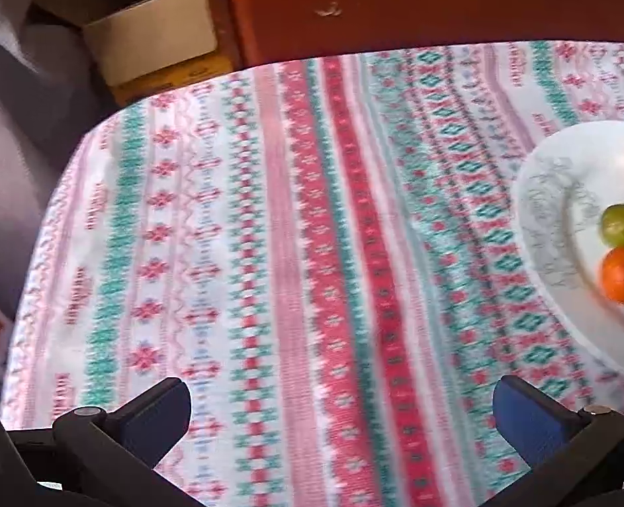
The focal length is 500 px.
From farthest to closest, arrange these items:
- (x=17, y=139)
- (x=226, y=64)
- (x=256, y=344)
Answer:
(x=226, y=64) → (x=17, y=139) → (x=256, y=344)

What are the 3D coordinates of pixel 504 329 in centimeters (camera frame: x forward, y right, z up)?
(22.5, 9.3, -3.7)

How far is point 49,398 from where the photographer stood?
0.758 ft

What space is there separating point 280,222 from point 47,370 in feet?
0.524

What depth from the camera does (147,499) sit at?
6.7 cm

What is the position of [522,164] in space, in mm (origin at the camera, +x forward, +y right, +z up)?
(287, 131, 57)

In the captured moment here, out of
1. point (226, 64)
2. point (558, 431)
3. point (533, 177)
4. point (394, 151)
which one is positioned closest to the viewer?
point (558, 431)

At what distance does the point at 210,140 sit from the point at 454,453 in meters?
0.256

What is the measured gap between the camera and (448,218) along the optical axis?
26.9 centimetres

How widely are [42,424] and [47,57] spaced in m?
0.315

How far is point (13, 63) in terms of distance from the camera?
0.348 meters

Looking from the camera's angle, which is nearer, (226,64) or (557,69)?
(557,69)

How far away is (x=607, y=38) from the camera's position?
0.331 m

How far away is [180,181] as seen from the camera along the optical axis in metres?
0.321

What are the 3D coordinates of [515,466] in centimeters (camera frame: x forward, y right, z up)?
(18.4, 8.6, -9.1)

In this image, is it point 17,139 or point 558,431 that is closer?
point 558,431

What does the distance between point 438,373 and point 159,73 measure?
15.24 inches

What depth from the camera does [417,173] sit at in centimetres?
29.4

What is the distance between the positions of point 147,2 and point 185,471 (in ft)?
1.283

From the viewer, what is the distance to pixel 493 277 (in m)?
0.243

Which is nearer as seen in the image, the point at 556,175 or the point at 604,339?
the point at 604,339

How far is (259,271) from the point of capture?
266 millimetres

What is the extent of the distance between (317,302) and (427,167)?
0.113m
